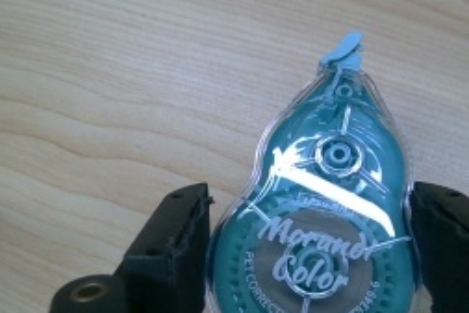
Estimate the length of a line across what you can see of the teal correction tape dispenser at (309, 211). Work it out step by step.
Physical span ≈ 4.0 cm
Endpoints: (221, 219), (408, 203)
Span in the image = √((408 - 221)² + (219 - 203)²) = 188 px
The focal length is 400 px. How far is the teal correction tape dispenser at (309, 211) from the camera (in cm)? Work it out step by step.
Depth = focal length · physical span / span in the image = 400 · 4.0 / 188 = 8.5 cm
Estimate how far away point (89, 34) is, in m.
0.18
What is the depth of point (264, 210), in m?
0.08
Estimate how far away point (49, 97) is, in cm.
17.5
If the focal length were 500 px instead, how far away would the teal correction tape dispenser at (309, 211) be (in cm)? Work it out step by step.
Depth = focal length · physical span / span in the image = 500 · 4.0 / 188 = 10.6 cm
